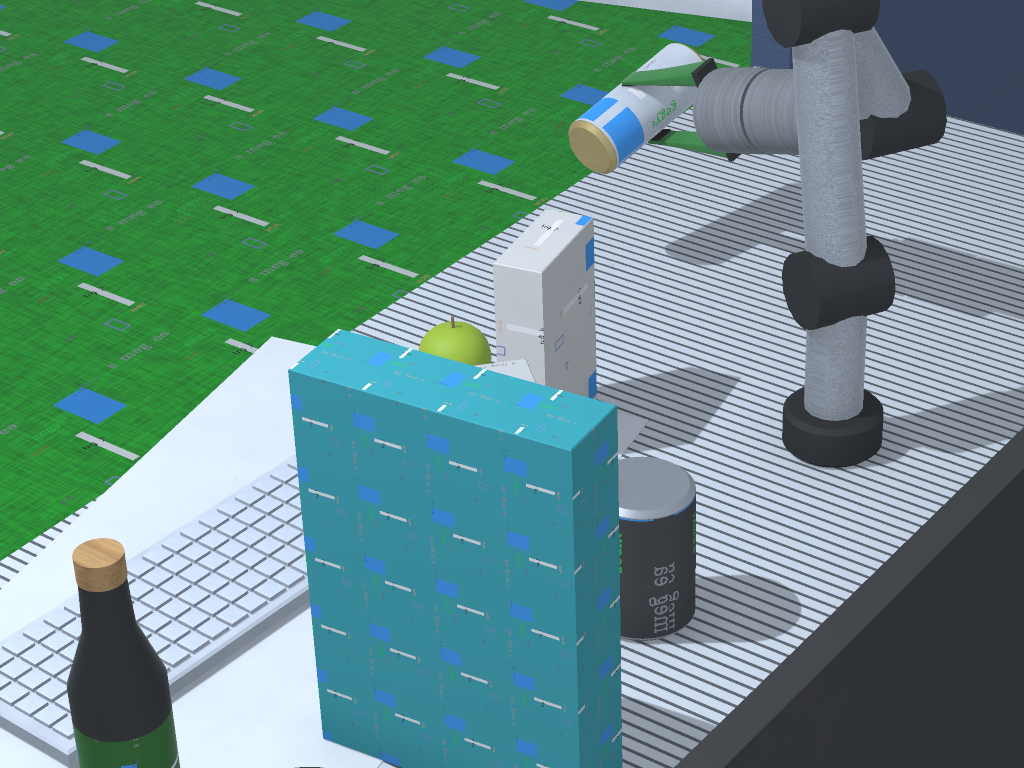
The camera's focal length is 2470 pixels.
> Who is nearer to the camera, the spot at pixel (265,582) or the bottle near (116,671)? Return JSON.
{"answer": "bottle near (116,671)"}
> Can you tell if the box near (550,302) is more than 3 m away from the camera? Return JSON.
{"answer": false}
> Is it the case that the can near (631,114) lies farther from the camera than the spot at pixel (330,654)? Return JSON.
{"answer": true}
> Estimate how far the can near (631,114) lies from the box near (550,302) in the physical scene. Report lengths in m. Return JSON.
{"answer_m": 0.29}
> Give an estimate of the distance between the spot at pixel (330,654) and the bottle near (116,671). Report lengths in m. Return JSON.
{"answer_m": 0.19}
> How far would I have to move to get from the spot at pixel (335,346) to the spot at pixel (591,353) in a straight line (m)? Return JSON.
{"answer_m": 0.47}
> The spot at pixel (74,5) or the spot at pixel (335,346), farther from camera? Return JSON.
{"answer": "spot at pixel (74,5)"}
